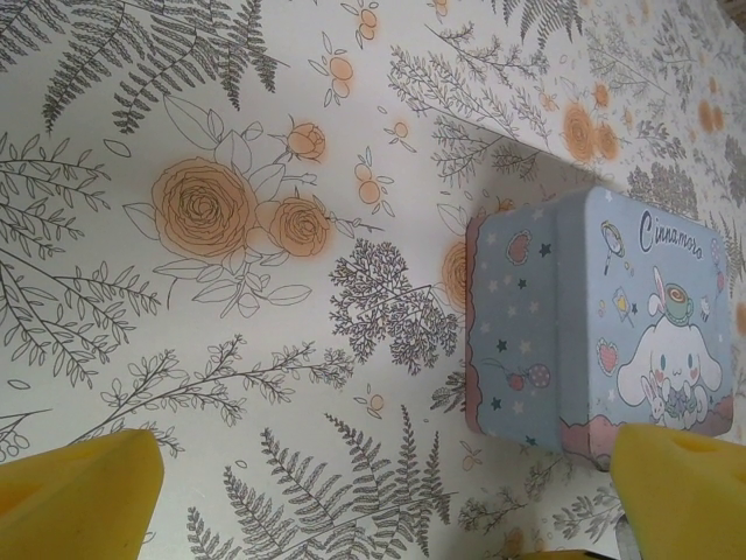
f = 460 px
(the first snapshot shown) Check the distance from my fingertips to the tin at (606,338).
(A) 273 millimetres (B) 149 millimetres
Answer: (B) 149 millimetres
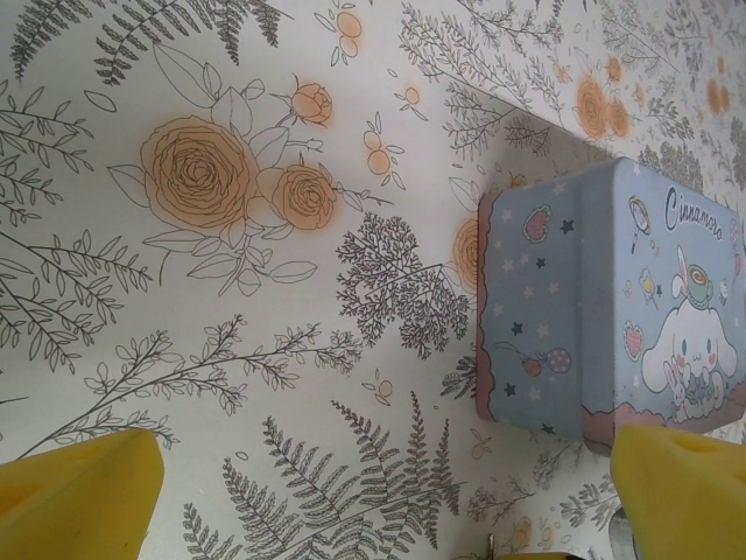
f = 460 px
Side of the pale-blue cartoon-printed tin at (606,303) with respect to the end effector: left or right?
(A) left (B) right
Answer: (B) right
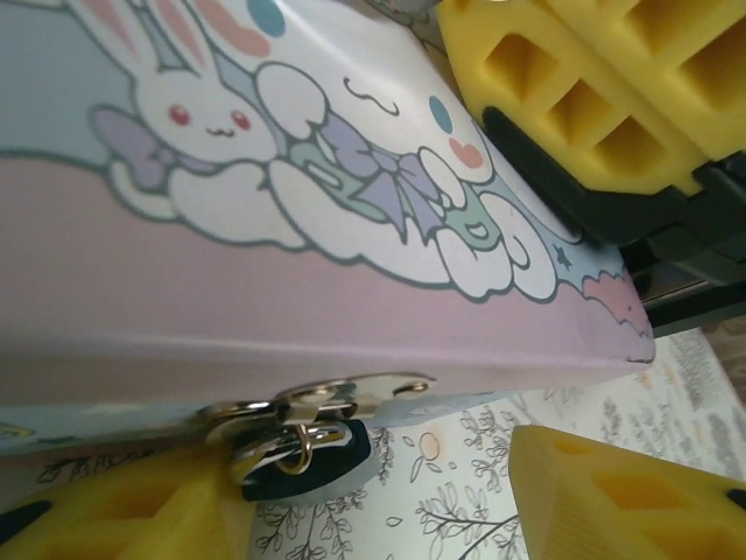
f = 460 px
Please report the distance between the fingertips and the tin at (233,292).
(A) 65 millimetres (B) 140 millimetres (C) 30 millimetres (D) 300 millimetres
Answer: (A) 65 millimetres
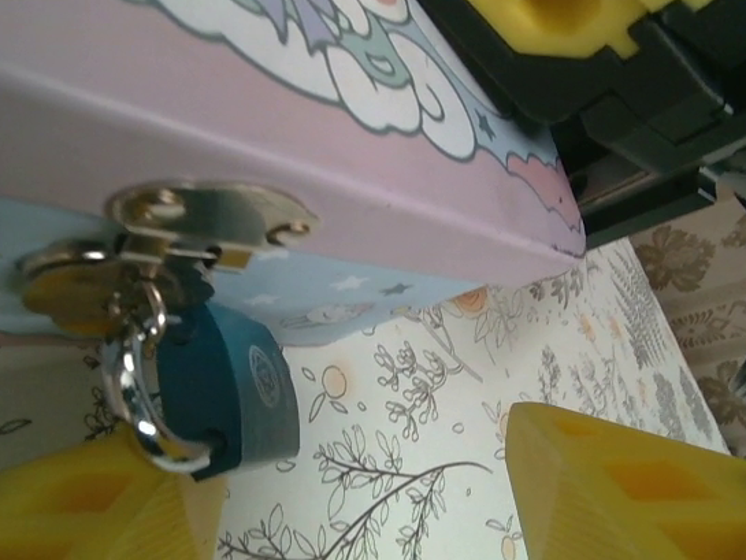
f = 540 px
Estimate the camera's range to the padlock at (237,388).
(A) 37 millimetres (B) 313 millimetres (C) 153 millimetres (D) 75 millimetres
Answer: (D) 75 millimetres
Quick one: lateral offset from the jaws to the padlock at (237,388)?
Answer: Left 19 millimetres
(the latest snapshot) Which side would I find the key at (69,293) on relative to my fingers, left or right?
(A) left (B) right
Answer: (A) left
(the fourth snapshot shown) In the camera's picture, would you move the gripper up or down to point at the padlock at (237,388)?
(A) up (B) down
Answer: (A) up
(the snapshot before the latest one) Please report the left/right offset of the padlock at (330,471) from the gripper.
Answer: Left 10 millimetres
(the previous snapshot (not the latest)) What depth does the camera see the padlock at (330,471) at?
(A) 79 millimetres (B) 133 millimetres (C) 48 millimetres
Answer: (A) 79 millimetres
